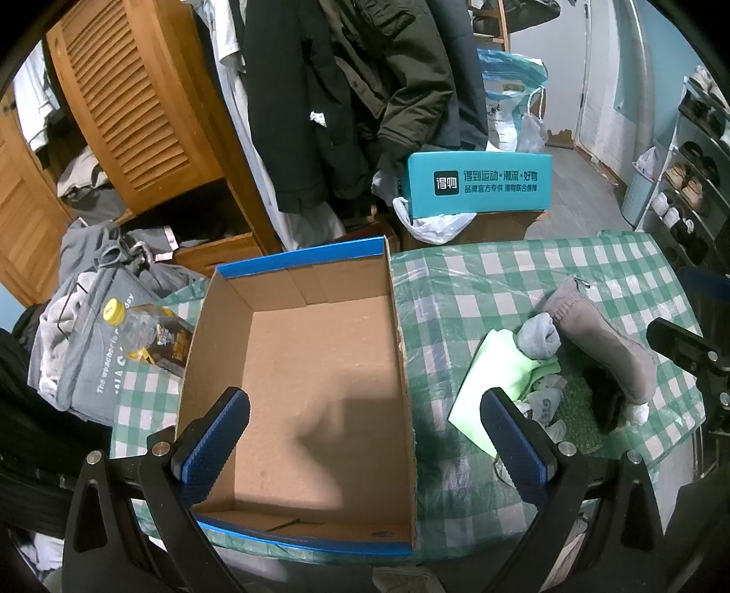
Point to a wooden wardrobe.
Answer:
[128, 114]

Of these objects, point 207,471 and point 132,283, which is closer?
point 207,471

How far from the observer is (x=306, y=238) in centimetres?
79.0

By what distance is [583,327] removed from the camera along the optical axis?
26.1 cm

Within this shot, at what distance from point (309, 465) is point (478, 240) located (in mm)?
584

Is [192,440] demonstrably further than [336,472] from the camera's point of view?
No

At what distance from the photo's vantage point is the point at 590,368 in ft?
0.916

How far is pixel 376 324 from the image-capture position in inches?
14.62

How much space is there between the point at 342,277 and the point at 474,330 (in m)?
0.182

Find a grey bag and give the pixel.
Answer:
(78, 361)

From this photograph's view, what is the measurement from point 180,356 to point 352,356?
226 mm

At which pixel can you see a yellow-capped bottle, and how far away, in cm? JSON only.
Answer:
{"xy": [151, 333], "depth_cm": 25.9}

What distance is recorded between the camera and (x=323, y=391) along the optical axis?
0.332m

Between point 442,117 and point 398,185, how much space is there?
0.196m

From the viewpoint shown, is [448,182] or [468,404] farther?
[448,182]

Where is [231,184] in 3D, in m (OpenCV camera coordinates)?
(-0.347, -0.322, 0.626)

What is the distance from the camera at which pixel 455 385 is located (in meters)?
0.295

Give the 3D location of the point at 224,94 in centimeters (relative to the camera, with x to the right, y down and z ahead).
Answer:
(-30.6, -46.8, 42.4)

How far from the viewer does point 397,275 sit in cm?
39.7

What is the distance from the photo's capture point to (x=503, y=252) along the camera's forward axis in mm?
392

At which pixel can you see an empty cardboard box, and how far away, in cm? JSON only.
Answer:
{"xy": [320, 365], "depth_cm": 35.2}
